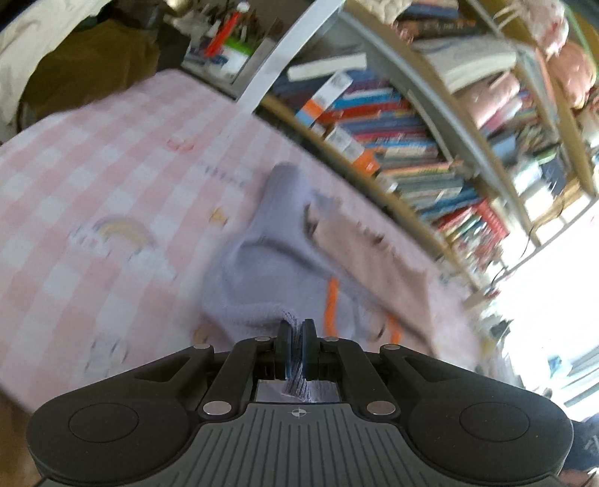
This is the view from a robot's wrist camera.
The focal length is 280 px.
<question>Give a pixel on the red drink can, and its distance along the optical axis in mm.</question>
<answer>I'd need a view that shows the red drink can, and this one doesn't.</answer>
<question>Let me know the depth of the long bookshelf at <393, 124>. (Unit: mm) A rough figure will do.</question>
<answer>Roughly 600 mm from the viewpoint.</answer>
